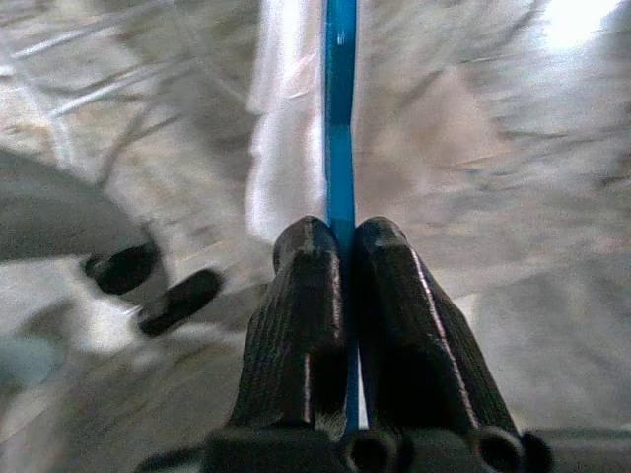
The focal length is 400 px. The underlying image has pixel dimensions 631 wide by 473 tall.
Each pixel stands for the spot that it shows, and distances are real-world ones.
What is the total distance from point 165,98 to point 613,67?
3.611 feet

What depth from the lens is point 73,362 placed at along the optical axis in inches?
27.72

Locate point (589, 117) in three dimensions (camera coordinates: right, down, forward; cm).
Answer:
(64.0, -27.1, 93.6)

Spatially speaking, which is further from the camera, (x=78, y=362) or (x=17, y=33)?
(x=17, y=33)

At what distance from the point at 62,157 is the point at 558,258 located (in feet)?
3.541

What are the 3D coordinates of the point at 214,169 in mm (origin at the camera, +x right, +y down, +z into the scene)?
(-216, -136, 862)

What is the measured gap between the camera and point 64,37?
1.021 meters

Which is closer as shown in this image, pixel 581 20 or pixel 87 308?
pixel 87 308

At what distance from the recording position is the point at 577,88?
38.16 inches

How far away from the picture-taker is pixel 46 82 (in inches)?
38.08

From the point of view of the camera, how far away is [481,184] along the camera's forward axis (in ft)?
2.849

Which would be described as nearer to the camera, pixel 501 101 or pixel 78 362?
pixel 78 362

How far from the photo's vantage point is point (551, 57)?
1.011 metres

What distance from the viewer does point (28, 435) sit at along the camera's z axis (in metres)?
0.662

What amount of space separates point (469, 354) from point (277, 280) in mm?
34

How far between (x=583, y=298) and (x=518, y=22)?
0.745 m

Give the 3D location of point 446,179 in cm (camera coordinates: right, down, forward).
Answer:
(28.4, -11.6, 87.1)

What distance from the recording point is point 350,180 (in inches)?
3.75

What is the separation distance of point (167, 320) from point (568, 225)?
825 mm

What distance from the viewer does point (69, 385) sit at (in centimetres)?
68.8

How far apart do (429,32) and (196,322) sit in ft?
3.022
